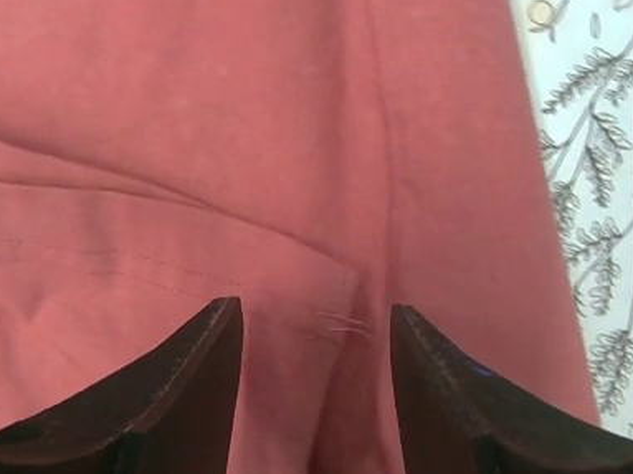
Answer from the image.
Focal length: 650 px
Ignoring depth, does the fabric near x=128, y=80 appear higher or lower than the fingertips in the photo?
The fabric near x=128, y=80 is higher in the photo.
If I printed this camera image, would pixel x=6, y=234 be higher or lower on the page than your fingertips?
In the camera image, pixel x=6, y=234 appears higher than the fingertips.
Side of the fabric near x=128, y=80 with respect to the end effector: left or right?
In this image, the fabric near x=128, y=80 sits on the gripper's left.
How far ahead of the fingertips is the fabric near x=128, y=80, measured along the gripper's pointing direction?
In the gripper's forward direction, the gap from the tips to the fabric near x=128, y=80 measures 0.058 meters.
